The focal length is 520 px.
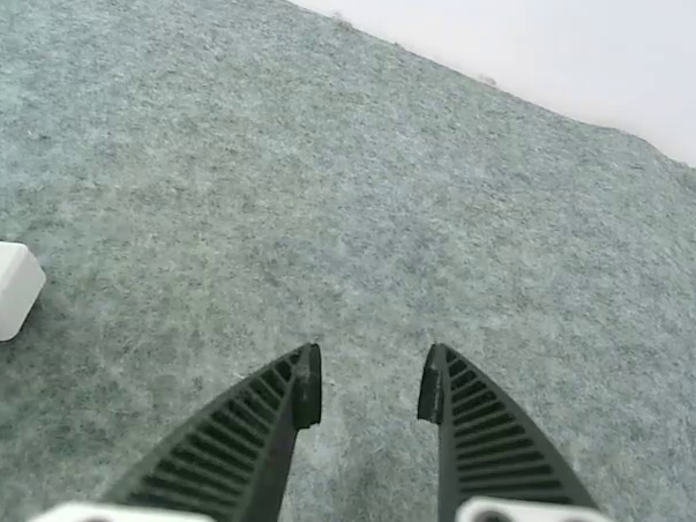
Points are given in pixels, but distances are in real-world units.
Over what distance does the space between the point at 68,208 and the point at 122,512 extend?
0.18m

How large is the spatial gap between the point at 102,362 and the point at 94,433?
0.98 inches

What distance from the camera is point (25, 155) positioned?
229mm

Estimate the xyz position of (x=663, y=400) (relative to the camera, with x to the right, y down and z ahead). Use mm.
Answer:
(147, 65, 240)

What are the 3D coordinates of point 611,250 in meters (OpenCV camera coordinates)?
(0.154, -0.006, 0.303)

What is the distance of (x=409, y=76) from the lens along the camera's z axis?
35.7 centimetres

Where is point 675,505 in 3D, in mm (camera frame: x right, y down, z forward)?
(129, 96, 203)

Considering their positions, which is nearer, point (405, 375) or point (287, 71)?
point (405, 375)

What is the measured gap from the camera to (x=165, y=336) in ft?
0.64

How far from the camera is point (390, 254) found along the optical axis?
247 millimetres

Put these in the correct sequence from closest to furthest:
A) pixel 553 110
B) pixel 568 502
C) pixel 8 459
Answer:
pixel 568 502
pixel 8 459
pixel 553 110

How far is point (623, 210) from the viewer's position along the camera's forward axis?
0.33m

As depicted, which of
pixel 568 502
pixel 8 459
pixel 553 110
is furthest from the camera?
pixel 553 110

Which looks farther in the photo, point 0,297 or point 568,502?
point 0,297

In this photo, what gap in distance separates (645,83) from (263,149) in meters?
0.28

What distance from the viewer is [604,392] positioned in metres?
0.23

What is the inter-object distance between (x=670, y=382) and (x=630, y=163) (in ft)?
0.58

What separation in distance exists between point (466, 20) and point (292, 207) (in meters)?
0.23

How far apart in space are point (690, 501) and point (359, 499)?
139mm

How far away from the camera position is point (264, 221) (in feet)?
0.77

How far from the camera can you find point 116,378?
183 millimetres

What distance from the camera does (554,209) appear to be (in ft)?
1.02

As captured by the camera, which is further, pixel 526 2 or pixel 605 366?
pixel 526 2
